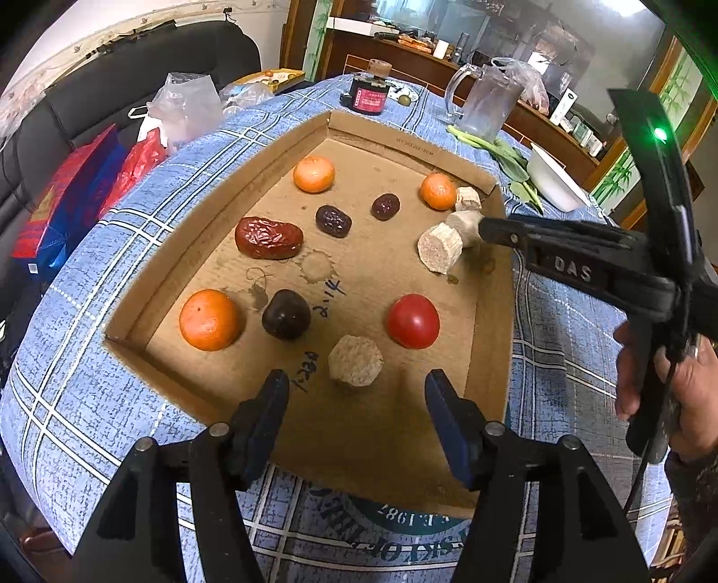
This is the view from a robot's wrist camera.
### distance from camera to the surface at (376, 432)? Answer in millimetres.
138

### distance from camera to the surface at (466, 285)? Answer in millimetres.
208

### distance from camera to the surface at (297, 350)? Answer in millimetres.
150

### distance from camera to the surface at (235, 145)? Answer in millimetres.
228

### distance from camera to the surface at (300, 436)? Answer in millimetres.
128

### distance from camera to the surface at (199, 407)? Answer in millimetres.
101

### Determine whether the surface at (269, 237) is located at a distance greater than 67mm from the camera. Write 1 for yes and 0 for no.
1

